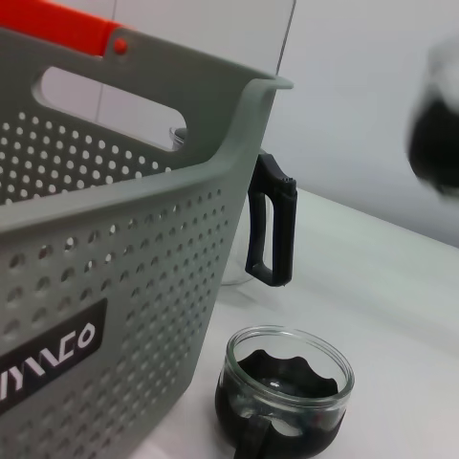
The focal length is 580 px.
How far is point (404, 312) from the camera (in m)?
0.57
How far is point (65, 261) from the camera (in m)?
0.17
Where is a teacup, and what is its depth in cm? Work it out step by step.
Position in the image: (284, 396)
Edges: (215, 392), (350, 392)
Apparent span = 350 - 215 = 135 px
Actual span: about 7.4 cm
Depth = focal length * actual span / apparent span = 580 * 7.4 / 135 = 31.8 cm
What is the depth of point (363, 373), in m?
0.44
